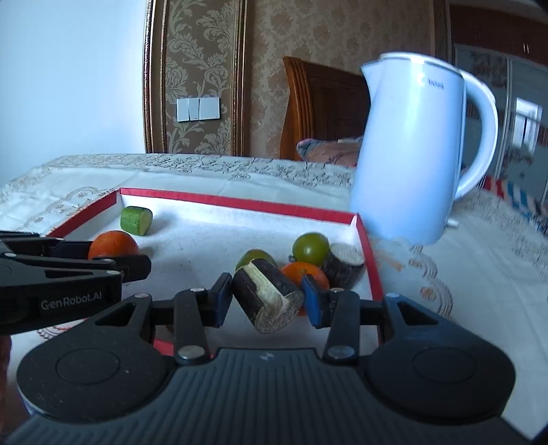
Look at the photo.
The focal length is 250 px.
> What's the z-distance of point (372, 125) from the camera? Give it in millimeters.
290 millimeters
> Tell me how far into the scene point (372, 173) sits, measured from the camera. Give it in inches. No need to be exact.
12 inches
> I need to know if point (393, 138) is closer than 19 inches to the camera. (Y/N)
Y
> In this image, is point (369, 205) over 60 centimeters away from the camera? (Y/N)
N
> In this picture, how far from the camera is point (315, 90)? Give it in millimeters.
1105 millimeters
